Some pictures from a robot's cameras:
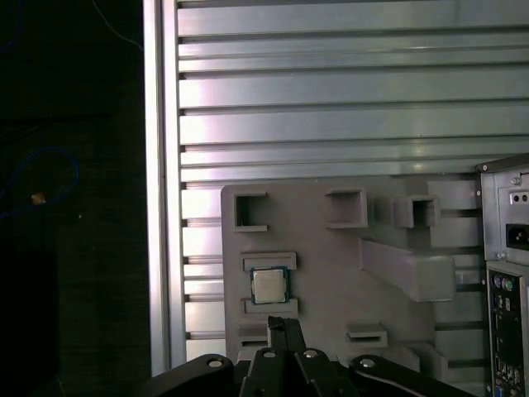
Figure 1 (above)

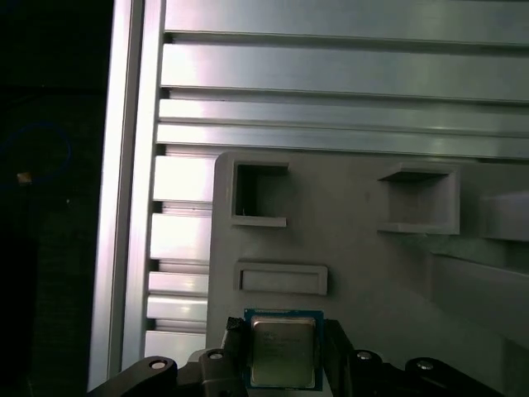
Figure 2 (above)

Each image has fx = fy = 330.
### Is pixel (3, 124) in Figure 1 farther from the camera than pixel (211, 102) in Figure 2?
Yes.

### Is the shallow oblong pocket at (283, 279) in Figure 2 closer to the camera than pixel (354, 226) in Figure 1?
Yes.

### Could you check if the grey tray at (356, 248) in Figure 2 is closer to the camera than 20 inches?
Yes.

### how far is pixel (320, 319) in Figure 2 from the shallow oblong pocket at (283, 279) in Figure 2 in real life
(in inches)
2.1 inches.

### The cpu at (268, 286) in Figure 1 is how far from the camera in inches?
12.8 inches.

